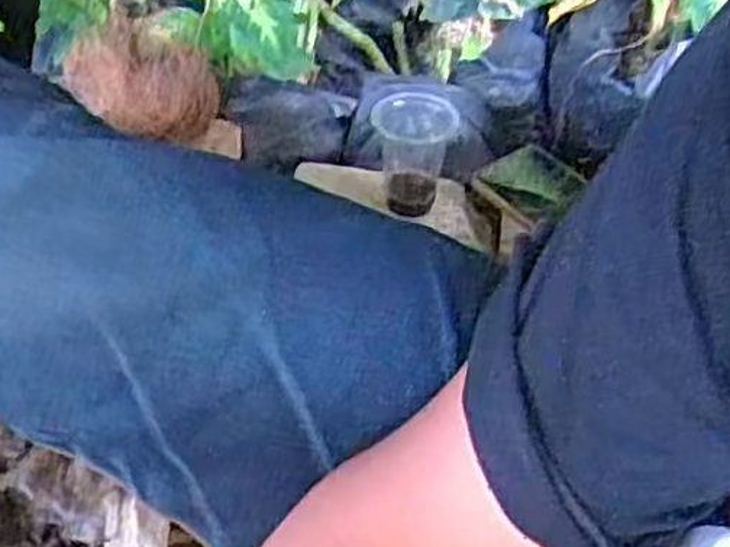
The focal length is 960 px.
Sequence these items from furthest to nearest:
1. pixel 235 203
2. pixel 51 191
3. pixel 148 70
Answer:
pixel 148 70 → pixel 235 203 → pixel 51 191

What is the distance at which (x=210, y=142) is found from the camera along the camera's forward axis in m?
0.897

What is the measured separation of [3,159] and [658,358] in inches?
9.73

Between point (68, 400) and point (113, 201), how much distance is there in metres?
0.081

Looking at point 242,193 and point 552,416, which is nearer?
point 552,416

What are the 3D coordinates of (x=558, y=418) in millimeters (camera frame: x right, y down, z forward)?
(59, 44, 297)

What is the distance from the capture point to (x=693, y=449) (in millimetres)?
289

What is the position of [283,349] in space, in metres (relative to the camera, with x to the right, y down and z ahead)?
(-0.033, 0.031, 0.387)

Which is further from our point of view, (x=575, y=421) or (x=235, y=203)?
(x=235, y=203)

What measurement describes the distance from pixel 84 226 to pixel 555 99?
739 millimetres

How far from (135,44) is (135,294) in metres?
0.536

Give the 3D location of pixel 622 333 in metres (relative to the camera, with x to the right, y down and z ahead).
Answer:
(0.077, 0.018, 0.290)

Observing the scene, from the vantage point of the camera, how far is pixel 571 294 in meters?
0.302

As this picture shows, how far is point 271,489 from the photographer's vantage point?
41.6cm

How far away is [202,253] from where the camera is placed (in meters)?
0.383

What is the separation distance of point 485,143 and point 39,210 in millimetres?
688

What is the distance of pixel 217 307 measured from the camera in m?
0.379

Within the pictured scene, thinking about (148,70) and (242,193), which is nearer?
(242,193)

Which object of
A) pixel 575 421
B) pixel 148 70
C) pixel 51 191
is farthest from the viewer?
pixel 148 70

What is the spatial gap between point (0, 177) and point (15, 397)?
0.087m

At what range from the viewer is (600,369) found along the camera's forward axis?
29.2cm

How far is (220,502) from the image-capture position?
1.391ft

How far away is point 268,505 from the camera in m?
0.424
